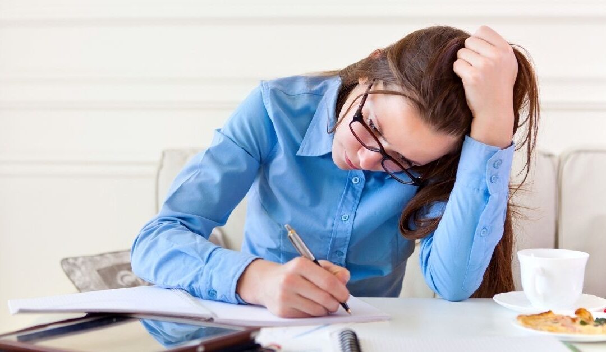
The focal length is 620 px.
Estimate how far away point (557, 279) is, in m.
0.940
